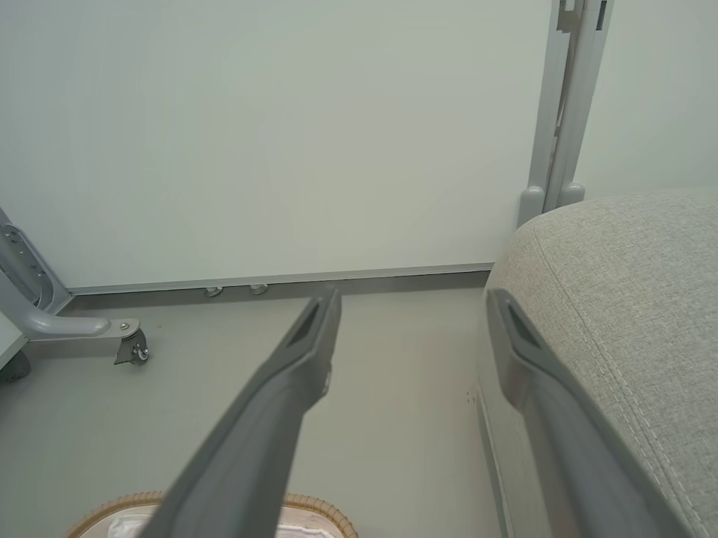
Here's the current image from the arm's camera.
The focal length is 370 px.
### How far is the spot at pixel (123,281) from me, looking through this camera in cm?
85.3

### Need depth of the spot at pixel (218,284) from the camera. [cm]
83.2

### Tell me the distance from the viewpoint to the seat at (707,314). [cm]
19.7

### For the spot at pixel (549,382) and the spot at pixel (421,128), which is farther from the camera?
spot at pixel (421,128)

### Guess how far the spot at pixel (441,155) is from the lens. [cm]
61.6

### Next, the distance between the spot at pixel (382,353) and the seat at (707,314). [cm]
53.7

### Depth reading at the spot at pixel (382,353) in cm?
69.0

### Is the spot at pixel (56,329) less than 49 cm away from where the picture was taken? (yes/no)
no

